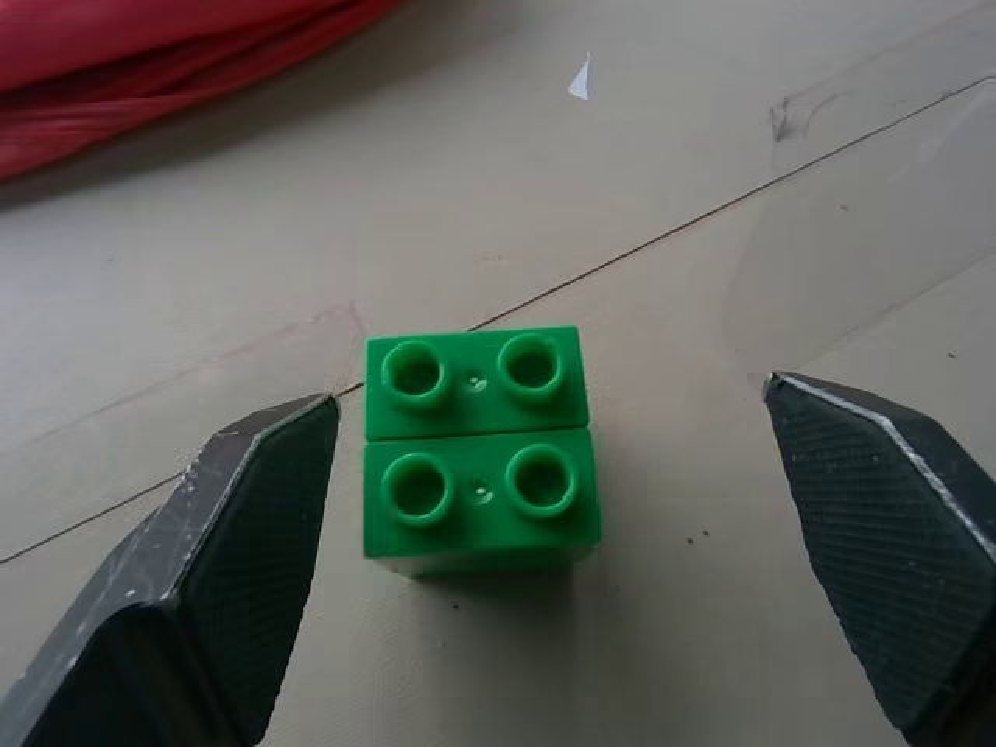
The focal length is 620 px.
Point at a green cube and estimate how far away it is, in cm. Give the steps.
Pixel: (478, 459)
Edges: (365, 458), (590, 445)
Span in pixels = √((590 − 365)² + (458 − 445)²) = 225 px
Actual span ≈ 3.2 cm
Distance = focal length × actual span / span in pixels = 620 × 3.2 / 225 = 8.8 cm
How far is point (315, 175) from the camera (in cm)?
14.3
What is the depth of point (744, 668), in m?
0.098
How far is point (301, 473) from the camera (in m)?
0.086
